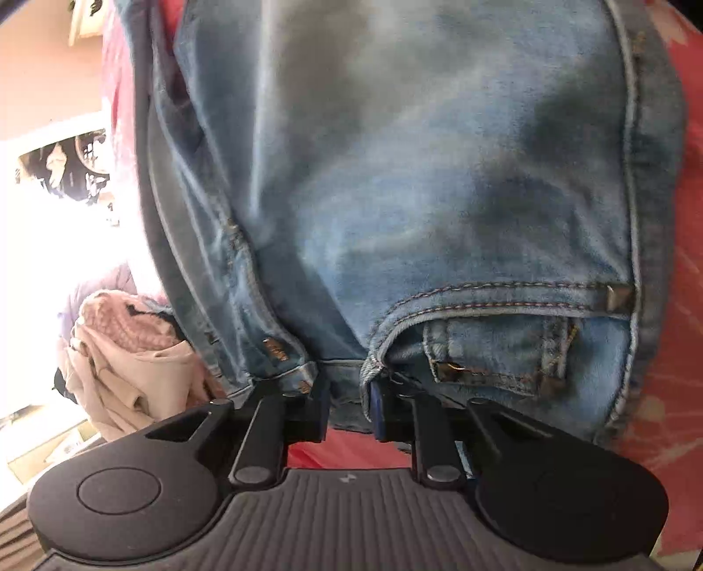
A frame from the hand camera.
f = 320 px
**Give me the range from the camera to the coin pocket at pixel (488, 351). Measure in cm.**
10.4

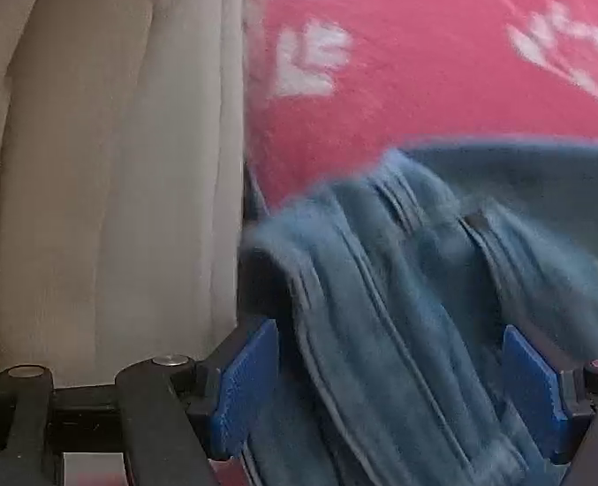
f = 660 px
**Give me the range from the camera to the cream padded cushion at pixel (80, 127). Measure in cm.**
11.9

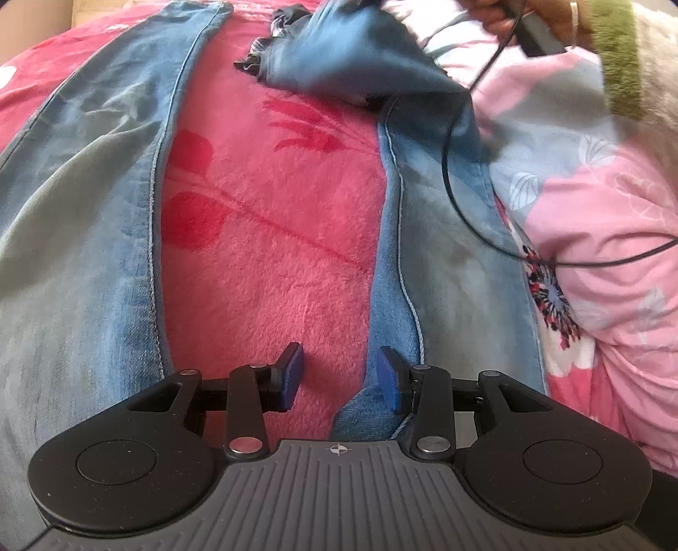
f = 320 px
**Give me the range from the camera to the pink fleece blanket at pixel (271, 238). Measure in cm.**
19.3

